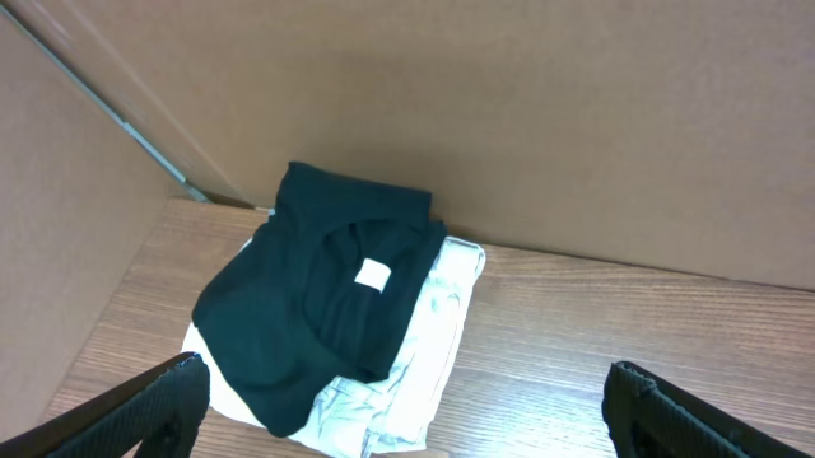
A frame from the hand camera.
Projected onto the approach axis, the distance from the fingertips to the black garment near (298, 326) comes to 23 centimetres.
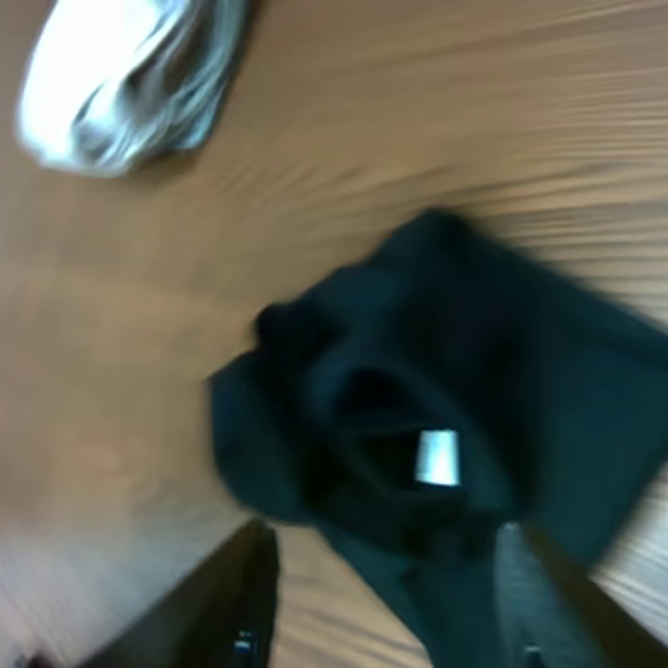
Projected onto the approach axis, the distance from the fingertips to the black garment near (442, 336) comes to 21 centimetres.
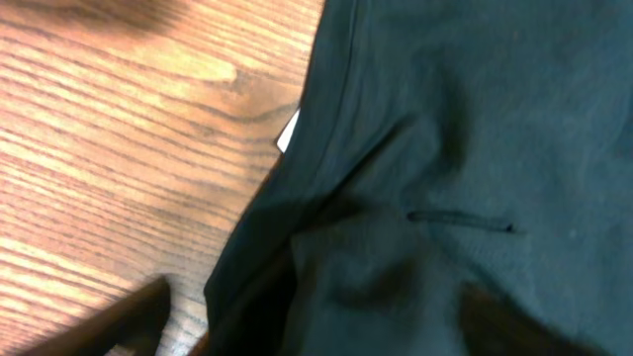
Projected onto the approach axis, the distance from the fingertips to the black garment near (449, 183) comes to 8 centimetres.
